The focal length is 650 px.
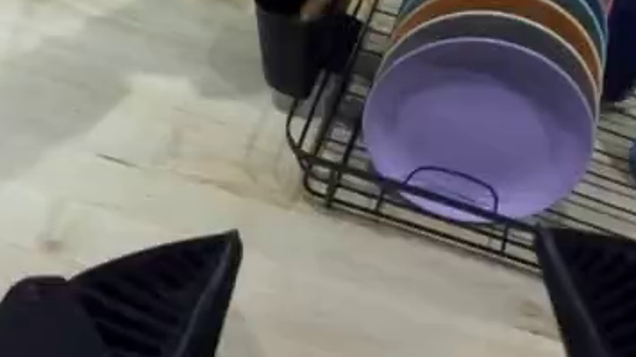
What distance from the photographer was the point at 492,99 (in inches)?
18.92

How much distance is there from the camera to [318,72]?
1.847ft

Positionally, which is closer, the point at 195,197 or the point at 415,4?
the point at 415,4

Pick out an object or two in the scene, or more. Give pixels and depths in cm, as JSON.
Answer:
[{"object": "rack", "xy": [334, 179], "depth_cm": 54.3}]

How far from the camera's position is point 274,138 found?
1.896 feet

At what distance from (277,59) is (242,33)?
121mm

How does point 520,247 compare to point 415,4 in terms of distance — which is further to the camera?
point 520,247

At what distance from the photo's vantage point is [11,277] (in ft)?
1.649

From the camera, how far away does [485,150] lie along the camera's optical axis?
51.1 centimetres

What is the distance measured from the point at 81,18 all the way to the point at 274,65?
20.9 centimetres

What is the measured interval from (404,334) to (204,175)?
8.24 inches

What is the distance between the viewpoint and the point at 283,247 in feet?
1.734

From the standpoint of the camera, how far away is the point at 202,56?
2.020 feet

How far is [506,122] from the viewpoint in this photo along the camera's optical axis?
490 mm

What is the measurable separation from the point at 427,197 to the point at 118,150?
0.258 m

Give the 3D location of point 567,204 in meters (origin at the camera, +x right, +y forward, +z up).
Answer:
(0.224, 0.570, -0.023)

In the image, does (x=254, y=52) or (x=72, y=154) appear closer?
(x=72, y=154)

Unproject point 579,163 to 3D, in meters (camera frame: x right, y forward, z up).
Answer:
(0.199, 0.481, 0.012)
